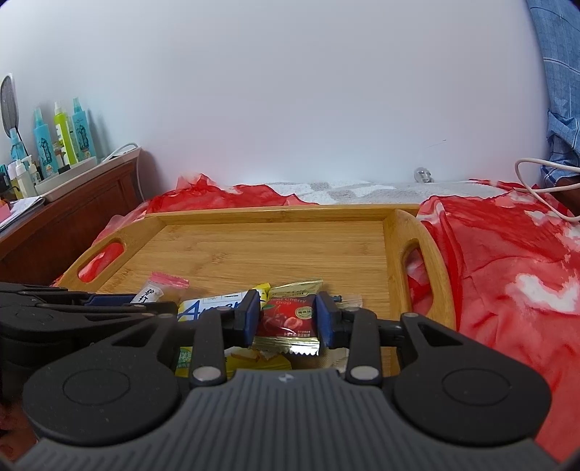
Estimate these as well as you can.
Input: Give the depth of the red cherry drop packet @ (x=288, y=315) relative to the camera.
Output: Roughly 142 millimetres
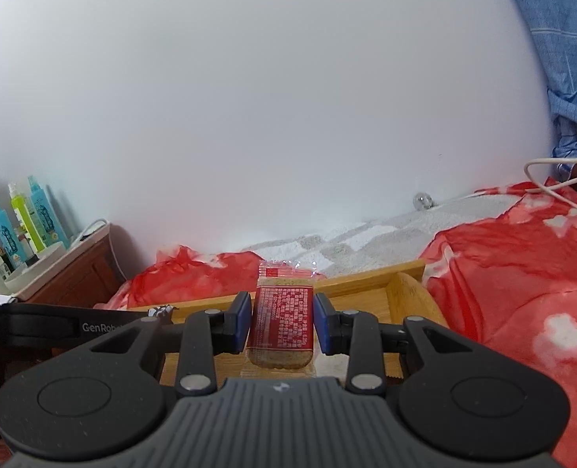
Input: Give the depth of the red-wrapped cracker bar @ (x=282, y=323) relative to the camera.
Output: Roughly 128 millimetres
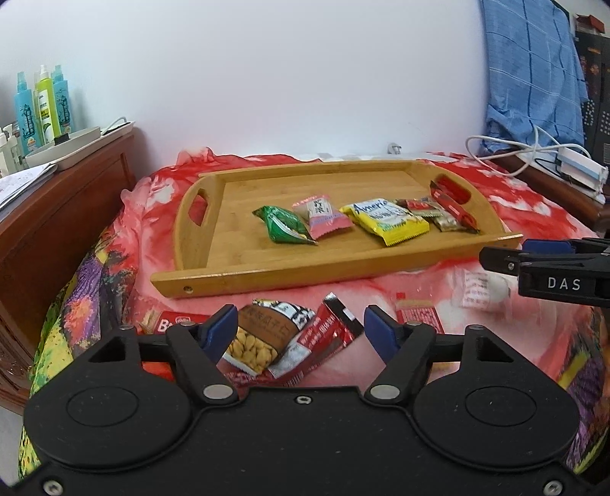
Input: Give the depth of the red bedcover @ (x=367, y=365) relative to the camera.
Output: Roughly 180 millimetres
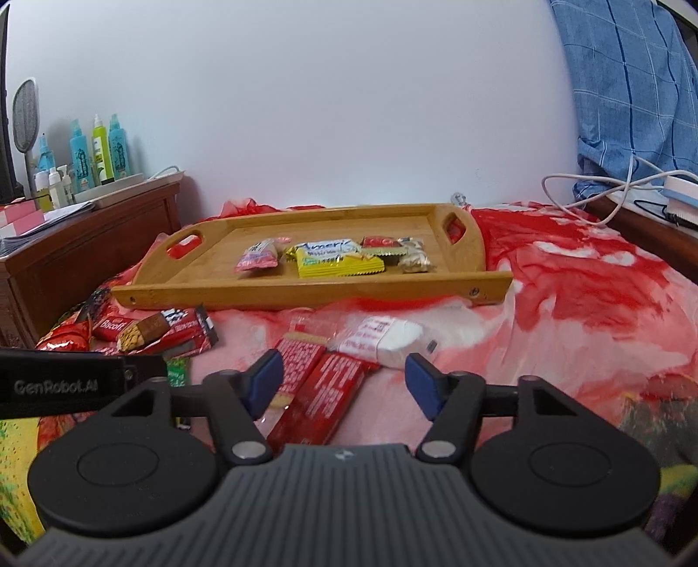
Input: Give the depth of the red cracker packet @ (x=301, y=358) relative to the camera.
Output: Roughly 206 millimetres
